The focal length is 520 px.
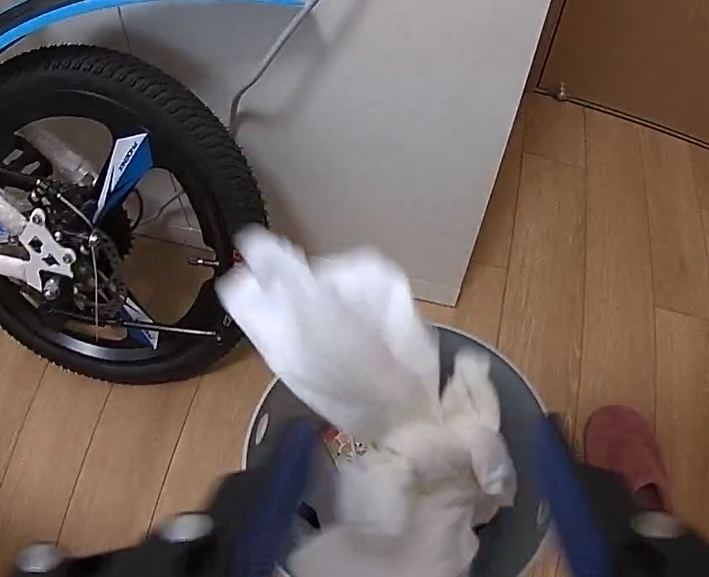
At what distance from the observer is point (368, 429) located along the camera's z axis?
0.124m

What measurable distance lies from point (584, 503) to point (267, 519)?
53mm

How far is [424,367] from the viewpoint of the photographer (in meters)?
0.135

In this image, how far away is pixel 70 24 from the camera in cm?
44.4

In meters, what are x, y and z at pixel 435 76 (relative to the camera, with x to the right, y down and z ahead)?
(0.066, -0.183, 0.416)

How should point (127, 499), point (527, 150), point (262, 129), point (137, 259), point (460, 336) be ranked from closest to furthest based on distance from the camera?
point (460, 336)
point (262, 129)
point (127, 499)
point (137, 259)
point (527, 150)

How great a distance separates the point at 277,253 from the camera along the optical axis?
0.483ft

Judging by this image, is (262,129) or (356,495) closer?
(356,495)

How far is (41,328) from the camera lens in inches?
23.61

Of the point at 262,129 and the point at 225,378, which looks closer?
the point at 262,129

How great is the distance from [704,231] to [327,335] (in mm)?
935

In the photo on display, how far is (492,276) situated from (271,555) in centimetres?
70.5

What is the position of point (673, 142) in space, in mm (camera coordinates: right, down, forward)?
(671, -320, 922)

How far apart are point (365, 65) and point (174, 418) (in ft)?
1.588

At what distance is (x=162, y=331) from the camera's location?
22.82 inches

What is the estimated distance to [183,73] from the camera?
0.481 metres

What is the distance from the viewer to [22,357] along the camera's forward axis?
2.218 ft
